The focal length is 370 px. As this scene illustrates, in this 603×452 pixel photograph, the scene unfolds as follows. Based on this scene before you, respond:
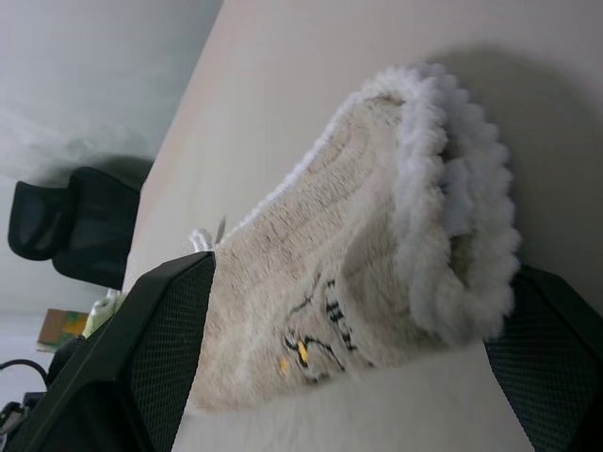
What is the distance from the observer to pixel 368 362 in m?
0.094

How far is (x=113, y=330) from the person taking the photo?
0.205 feet

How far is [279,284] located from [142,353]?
9.6 cm

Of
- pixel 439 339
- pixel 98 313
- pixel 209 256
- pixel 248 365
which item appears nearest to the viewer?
pixel 439 339

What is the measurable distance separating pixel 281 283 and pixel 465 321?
9.3 centimetres

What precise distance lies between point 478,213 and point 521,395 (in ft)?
0.125

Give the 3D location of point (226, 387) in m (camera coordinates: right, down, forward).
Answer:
(-0.036, 0.083, 0.188)

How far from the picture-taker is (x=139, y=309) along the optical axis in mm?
67

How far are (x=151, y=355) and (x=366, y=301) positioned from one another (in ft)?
0.152

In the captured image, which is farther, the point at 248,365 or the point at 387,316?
the point at 248,365

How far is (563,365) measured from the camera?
6.5 cm

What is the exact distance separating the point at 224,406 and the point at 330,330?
0.417 ft

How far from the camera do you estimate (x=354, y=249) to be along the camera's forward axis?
87mm

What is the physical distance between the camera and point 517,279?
0.073 m

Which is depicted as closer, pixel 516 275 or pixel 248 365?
pixel 516 275

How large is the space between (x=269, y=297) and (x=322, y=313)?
0.057 metres

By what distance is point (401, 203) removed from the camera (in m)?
0.080

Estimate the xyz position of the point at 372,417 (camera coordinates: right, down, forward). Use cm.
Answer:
(2.4, 6.3, 11.9)

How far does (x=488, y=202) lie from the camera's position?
7.5 centimetres

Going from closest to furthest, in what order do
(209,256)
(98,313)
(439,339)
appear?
1. (439,339)
2. (209,256)
3. (98,313)

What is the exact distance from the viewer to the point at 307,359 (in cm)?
12.3

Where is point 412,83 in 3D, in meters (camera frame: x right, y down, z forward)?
(0.031, -0.038, 0.100)

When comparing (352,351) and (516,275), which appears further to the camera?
(352,351)
